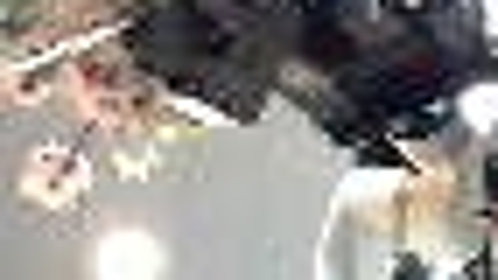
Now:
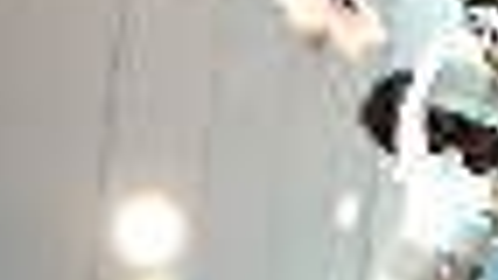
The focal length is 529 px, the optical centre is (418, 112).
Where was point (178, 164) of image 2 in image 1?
[160, 189]
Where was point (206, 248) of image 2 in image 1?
[195, 260]
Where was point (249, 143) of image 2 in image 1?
[231, 168]
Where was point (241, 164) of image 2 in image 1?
[224, 189]
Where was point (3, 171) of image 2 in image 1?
out of view
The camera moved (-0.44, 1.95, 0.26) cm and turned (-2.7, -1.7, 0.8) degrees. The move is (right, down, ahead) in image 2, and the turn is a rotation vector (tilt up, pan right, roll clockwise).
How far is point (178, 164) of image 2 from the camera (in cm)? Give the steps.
Same point in image 1: (160, 189)
Lens distortion: too large to triangulate
Estimated depth ≈ 214.4 cm
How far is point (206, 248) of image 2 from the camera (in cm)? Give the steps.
Same point in image 1: (195, 260)
Lens distortion: too large to triangulate
Estimated depth ≈ 232.5 cm
